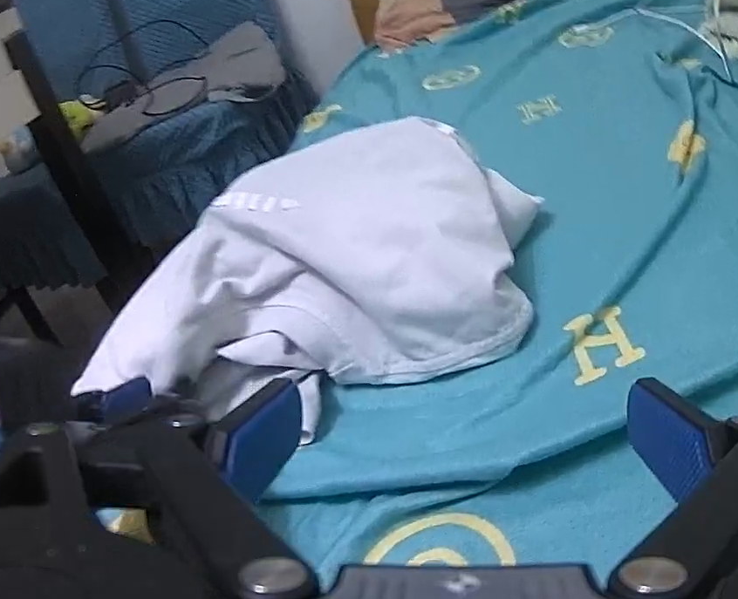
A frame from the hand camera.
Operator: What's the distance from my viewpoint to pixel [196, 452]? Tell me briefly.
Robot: That's 0.088 m.
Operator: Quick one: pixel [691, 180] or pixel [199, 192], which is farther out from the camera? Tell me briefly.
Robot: Pixel [199, 192] sits farther back.
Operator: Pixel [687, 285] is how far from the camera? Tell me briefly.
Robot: Approximately 0.362 m.
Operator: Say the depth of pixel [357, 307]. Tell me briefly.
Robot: Pixel [357, 307] sits about 0.400 m away.
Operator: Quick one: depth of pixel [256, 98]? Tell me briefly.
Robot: Roughly 1.129 m.
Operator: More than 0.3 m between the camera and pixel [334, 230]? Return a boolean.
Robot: true
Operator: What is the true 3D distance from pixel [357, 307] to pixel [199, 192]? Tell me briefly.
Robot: roughly 0.866 m
